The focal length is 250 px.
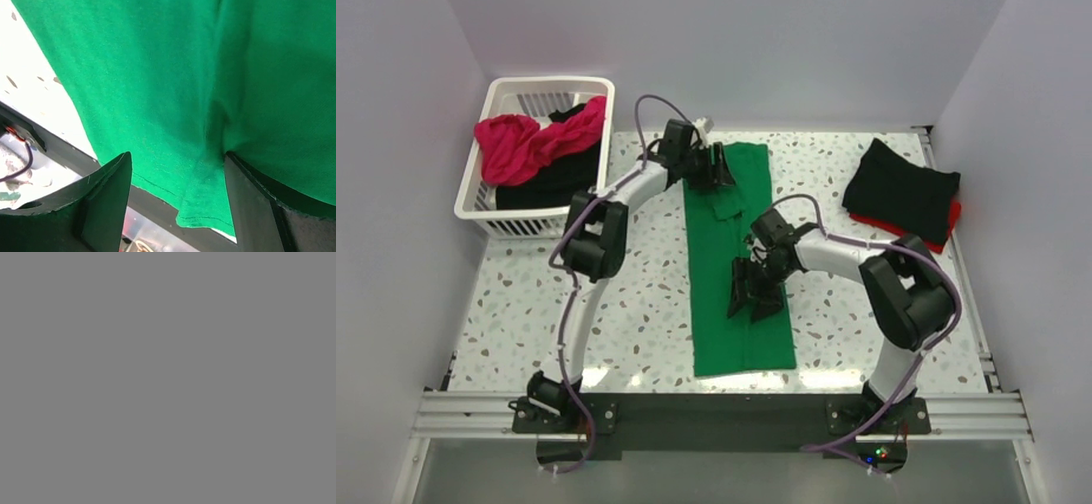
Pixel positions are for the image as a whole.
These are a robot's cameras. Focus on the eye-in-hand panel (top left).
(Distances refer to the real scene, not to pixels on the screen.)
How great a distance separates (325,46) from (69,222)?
3.59 inches

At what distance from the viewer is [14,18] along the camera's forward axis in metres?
0.17

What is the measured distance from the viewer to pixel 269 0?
7.6 centimetres

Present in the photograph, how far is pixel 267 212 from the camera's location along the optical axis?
0.07 m

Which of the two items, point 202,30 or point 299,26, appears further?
point 202,30

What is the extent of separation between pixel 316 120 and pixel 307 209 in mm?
45

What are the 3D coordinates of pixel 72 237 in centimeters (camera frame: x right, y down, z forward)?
(-2.6, 3.0, 6.8)

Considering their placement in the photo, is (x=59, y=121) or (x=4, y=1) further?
(x=59, y=121)

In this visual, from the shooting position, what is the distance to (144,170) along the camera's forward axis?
0.22 metres

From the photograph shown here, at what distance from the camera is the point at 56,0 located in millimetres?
132

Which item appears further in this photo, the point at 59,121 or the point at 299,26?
the point at 59,121

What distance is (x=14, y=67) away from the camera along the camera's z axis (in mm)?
241

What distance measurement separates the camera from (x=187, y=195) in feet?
0.65

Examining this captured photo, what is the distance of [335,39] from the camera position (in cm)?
7.4

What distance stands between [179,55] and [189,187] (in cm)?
10.8

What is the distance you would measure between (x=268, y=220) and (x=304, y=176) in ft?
0.19

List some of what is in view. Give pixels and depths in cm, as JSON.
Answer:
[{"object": "green cloth", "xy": [163, 46], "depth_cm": 11.4}]

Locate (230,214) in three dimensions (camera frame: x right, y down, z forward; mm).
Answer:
(49, 69, 193)
